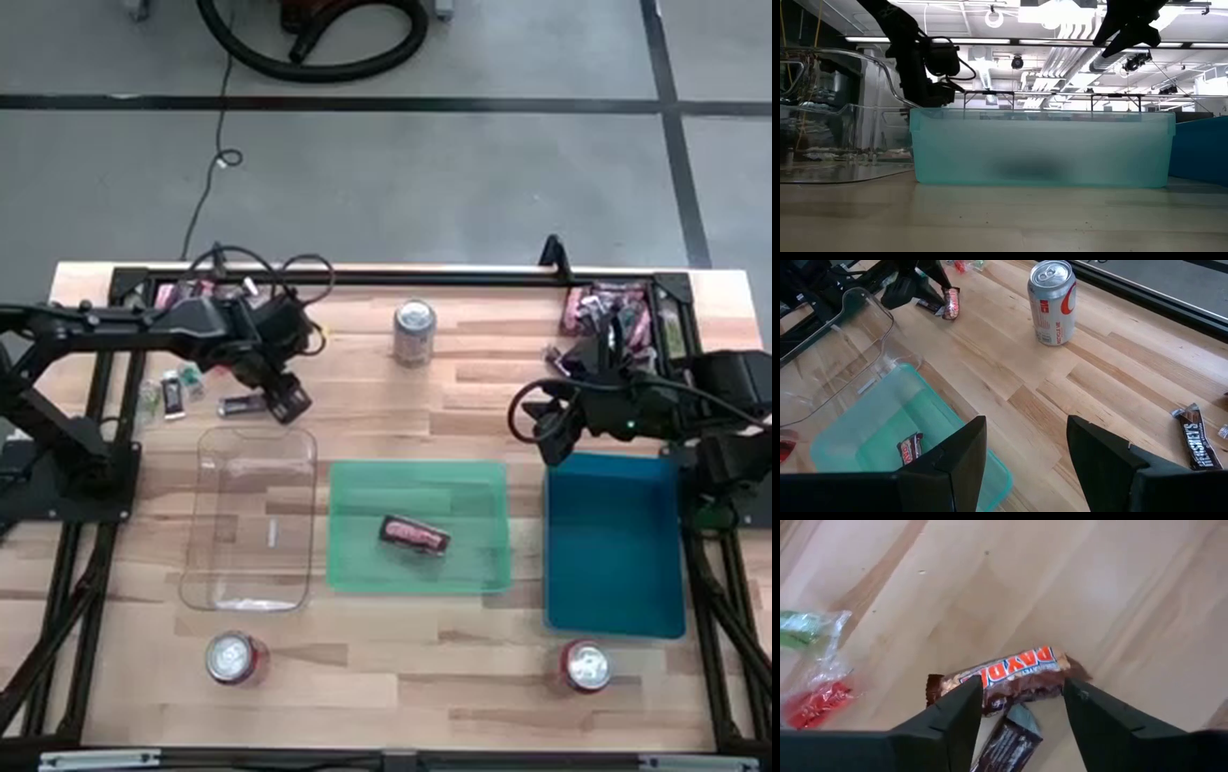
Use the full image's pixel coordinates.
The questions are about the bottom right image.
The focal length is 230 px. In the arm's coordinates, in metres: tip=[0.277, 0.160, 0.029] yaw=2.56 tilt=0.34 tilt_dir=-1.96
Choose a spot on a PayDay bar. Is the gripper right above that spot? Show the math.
PayDay bar: pixel (1007, 677)
Where the gripper would land: (1025, 681)
Offset right in the picture ≈ -0.010 m
Offset up in the picture ≈ 0.002 m
Picture right, in the arm's axes = (cos(yaw), sin(yaw)) = (cos(2.56), sin(2.56)) = (-0.836, 0.549)
Picture up, in the arm's axes = (-sin(yaw), cos(yaw)) = (-0.549, -0.836)
Move = offset right * picture right + offset up * picture up = -0.010 * (-0.836, 0.549) + 0.002 * (-0.549, -0.836) = (0.007, -0.007) m
Target = tip + move = (0.277, 0.160) + (0.007, -0.007) = (0.284, 0.153) m
Distance to move = sqrt(0.007^2 + (-0.007)^2) = 0.010 m
Lined up (within 0.02 m)? 0.010 < 0.02, so yes
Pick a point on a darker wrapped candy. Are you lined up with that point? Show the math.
Darker wrapped candy: pixel (1007, 743)
Where the gripper would land: (1025, 681)
Offset right in the picture ≈ -0.011 m
Offset up in the picture ≈ -0.045 m
Picture right, in the arm's axes = (cos(yaw), sin(yaw)) = (cos(2.56), sin(2.56)) = (-0.836, 0.549)
Picture up, in the arm's axes = (-sin(yaw), cos(yaw)) = (-0.549, -0.836)
Move = offset right * picture right + offset up * picture up = -0.011 * (-0.836, 0.549) + (-0.045) * (-0.549, -0.836) = (0.034, 0.032) m
Target = tip + move = (0.277, 0.160) + (0.034, 0.032) = (0.311, 0.192) m
Distance to move = sqrt(0.034^2 + 0.032^2) = 0.047 m
Lined up (within 0.02 m)? 0.047 >= 0.02, so no
